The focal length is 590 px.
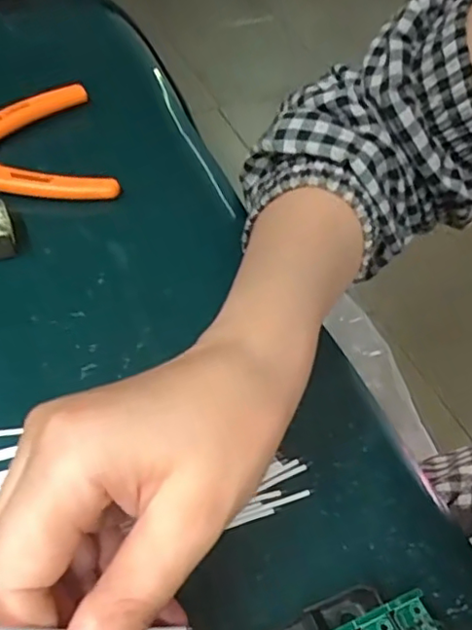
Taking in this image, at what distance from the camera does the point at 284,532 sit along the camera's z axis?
24.1 cm

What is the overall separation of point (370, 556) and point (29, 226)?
0.821 feet

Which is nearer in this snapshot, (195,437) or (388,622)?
(195,437)

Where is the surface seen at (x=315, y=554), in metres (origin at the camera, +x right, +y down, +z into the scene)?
(0.033, 0.099, 0.237)

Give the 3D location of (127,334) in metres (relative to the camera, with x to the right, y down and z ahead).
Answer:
(-0.056, 0.010, 0.299)

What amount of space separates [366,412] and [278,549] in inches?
3.16

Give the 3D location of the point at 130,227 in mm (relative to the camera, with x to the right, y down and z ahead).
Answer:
(-60, -49, 344)

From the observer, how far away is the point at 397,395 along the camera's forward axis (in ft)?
3.518

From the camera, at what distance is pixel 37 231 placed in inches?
13.28

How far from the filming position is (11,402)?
26.6 cm

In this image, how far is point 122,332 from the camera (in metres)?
0.300

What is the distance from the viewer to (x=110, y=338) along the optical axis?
0.296 metres

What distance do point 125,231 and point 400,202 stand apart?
14.8 centimetres

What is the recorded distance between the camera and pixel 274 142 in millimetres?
309

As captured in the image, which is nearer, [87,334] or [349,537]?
[349,537]

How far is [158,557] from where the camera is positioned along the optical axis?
0.158 m

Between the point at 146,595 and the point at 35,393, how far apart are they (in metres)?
0.143

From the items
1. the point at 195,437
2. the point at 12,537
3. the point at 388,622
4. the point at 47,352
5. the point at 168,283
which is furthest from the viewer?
the point at 168,283

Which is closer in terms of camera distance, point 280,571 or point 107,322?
point 280,571

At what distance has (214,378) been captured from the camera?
18.5cm

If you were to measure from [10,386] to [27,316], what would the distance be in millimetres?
42

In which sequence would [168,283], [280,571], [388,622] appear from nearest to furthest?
[388,622], [280,571], [168,283]
